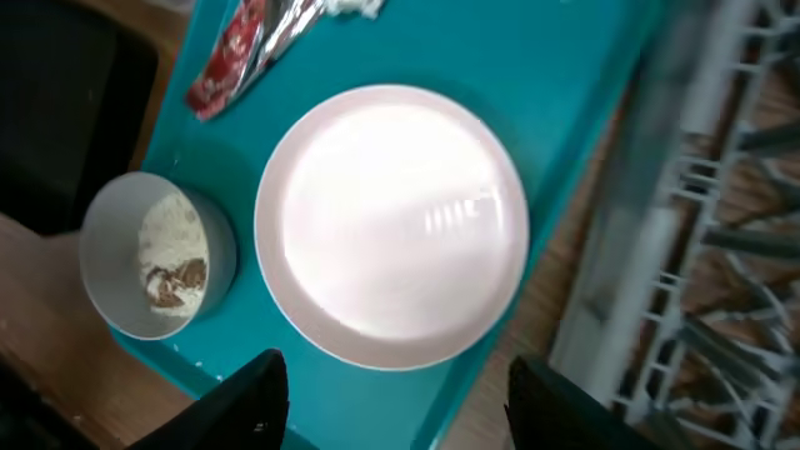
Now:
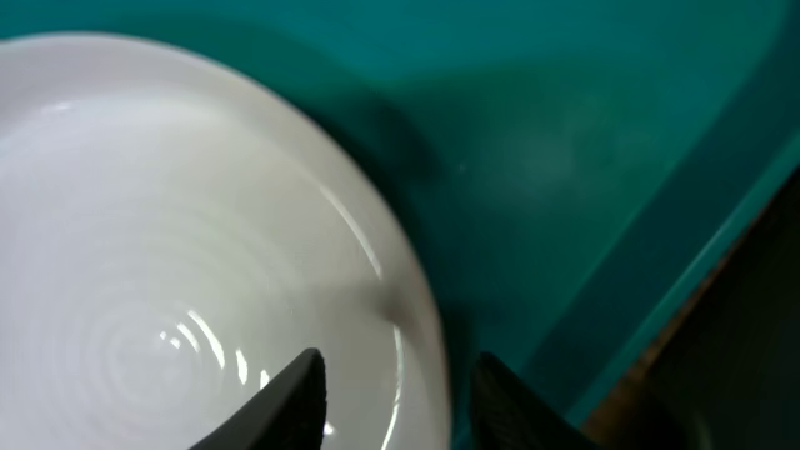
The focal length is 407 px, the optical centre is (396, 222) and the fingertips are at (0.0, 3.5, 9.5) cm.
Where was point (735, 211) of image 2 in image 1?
[608, 97]
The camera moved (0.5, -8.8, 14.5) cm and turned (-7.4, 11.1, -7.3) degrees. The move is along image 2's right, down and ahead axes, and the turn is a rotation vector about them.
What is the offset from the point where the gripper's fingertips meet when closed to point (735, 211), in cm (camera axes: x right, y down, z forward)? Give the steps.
Match in image 1: (608, 97)
Lens distortion: small
With the camera's turn undone = (608, 97) rotated by (7.4, -11.1, 7.3) degrees = (539, 72)
Disparity in x = 539 - 735 = -196 px
Pixels from centre = 539 - 396 = 143 px
Depth = (focal length × move right - pixels from centre × move ahead) / disparity = (407 × 0.5 - 143 × 14.5) / (-196) = (203.5 - 2073.5) / (-196) = -1870 / (-196) = 9.5 cm
Right of the camera ≈ 8.1 cm
Down from the camera ≈ -0.3 cm
From the fingertips = (right, down, depth) - fingertips = (8.1, -0.3, 9.5) - (0.0, 3.5, 9.5) = (8.1, -3.8, 0.0) cm
Between the fingers? no
